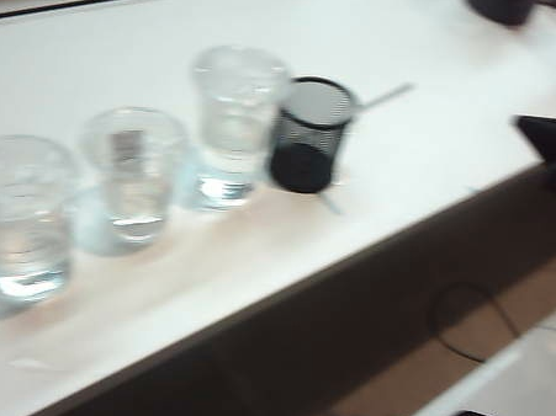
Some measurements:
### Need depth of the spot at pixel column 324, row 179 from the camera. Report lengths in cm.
64.2

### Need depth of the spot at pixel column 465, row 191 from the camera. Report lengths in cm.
69.6

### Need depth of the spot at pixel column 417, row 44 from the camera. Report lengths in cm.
93.3

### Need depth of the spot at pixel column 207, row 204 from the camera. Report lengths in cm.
60.9

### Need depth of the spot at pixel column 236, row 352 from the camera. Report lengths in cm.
128.6

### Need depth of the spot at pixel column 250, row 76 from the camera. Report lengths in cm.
53.1

